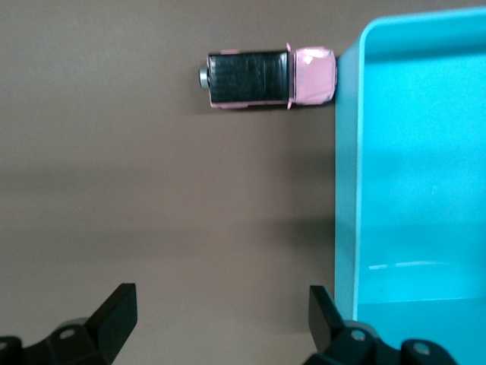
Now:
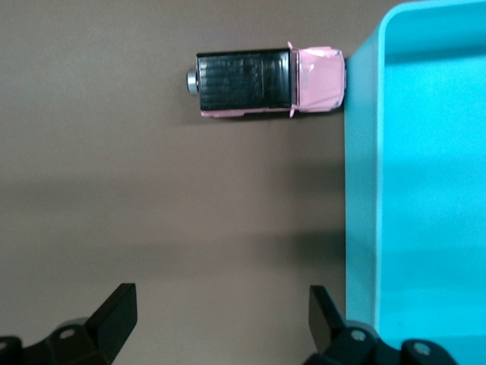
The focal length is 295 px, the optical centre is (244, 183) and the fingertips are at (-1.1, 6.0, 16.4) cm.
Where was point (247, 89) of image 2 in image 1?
[251, 84]
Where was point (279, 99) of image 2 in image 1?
[278, 94]
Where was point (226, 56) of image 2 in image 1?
[234, 56]
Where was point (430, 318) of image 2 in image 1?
[408, 285]
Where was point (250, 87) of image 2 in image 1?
[254, 83]
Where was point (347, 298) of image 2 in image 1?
[335, 272]
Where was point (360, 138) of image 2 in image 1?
[347, 129]
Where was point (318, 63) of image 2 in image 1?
[312, 62]
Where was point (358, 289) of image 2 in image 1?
[345, 263]
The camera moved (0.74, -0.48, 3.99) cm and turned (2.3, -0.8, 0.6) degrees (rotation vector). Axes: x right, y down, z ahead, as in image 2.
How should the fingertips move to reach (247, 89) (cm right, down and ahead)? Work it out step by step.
Same point in image 1: (251, 84)
Lens distortion: small
Corrected for the turn = (251, 84) rotated by (-2.3, 0.8, -0.6) degrees = (254, 97)
Shift in y = 97 - 89 = 8 px, too small to triangulate
Depth: about 22.6 cm
Right of the camera = (x - centre x) * depth / focal length = (247 - 244) * 22.6 / 295 = 0.2 cm
Down from the camera = (y - centre y) * depth / focal length = (89 - 183) * 22.6 / 295 = -7.2 cm
Offset = (right, down, depth) - fingertips = (0.2, -7.2, 22.6) - (-1.1, 6.0, 16.4) = (1.3, -13.2, 6.2) cm
If I closed now, would that point be between the fingertips? no
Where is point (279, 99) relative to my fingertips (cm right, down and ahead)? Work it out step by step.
Same point in image 1: (278, 94)
Lens distortion: small
Corrected for the turn = (278, 94) rotated by (-2.3, 0.8, -0.6) degrees = (281, 106)
Shift in y = 106 - 99 = 7 px, too small to triangulate
Depth: about 22.8 cm
Right of the camera = (x - centre x) * depth / focal length = (279 - 244) * 22.8 / 295 = 2.7 cm
Down from the camera = (y - centre y) * depth / focal length = (99 - 183) * 22.8 / 295 = -6.5 cm
Offset = (right, down, depth) - fingertips = (2.7, -6.5, 22.8) - (-1.1, 6.0, 16.4) = (3.8, -12.5, 6.4) cm
If I closed now, would that point be between the fingertips? no
